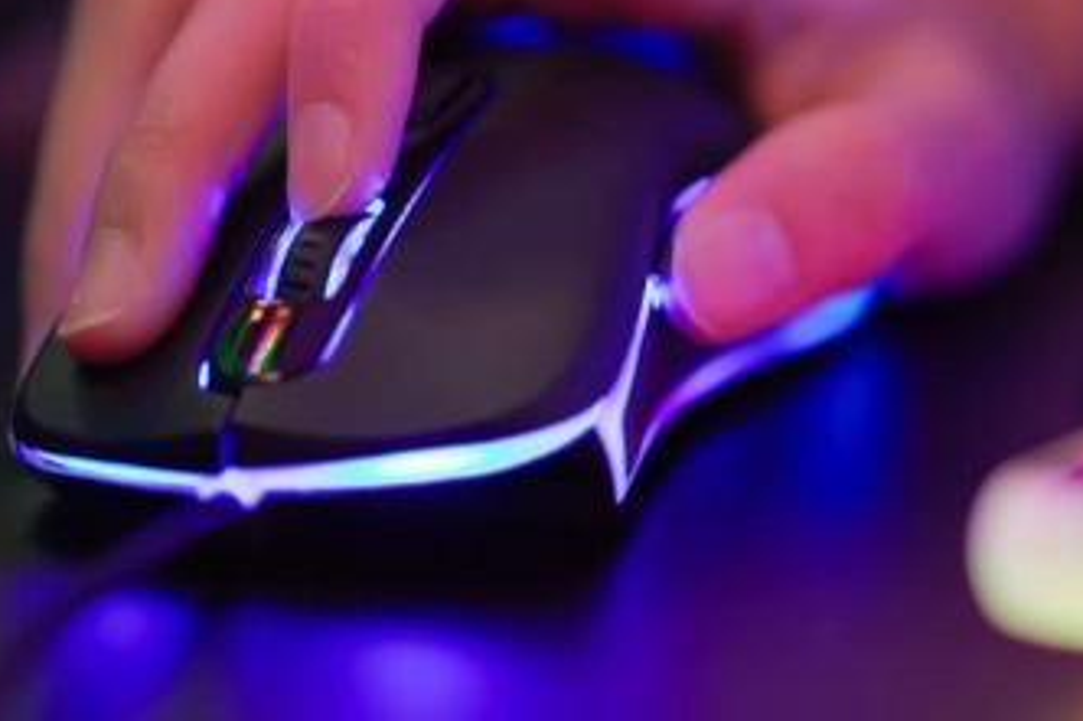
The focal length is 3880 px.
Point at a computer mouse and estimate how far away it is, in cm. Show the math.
Location: (435, 295)
Edges: (44, 471), (748, 132)
Apparent span = √((748 − 44)² + (471 − 132)²) = 781 px
Real span ≈ 8.5 cm
Distance from the camera = focal length × real span / apparent span = 3880 × 8.5 / 781 = 42.2 cm
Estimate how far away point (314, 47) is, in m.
0.434
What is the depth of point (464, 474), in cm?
40.4
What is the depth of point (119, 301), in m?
0.421
